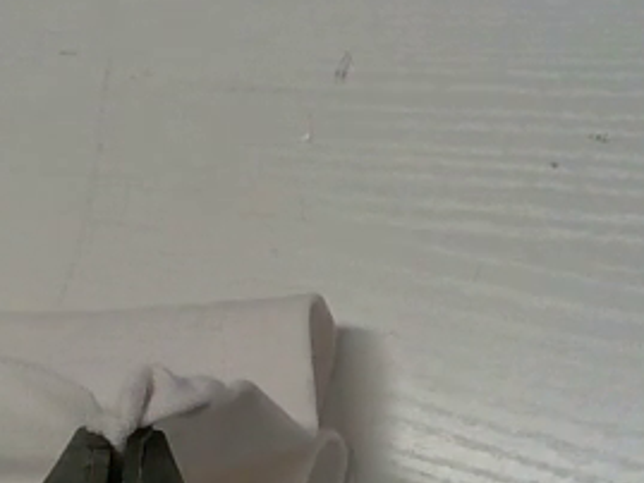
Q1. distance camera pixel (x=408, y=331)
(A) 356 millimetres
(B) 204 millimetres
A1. B

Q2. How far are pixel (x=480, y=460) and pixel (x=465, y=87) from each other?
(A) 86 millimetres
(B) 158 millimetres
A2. A

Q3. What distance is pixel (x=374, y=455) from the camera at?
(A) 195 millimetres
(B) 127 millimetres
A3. A

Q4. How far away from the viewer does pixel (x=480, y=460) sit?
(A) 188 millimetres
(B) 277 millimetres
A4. A

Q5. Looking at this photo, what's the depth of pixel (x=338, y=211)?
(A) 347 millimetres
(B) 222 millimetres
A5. B

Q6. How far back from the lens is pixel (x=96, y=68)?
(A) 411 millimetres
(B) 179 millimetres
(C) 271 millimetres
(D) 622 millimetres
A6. C

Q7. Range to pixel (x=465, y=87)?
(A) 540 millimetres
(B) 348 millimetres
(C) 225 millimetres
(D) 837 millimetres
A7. C

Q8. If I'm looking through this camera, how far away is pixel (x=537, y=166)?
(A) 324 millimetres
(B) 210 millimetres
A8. B

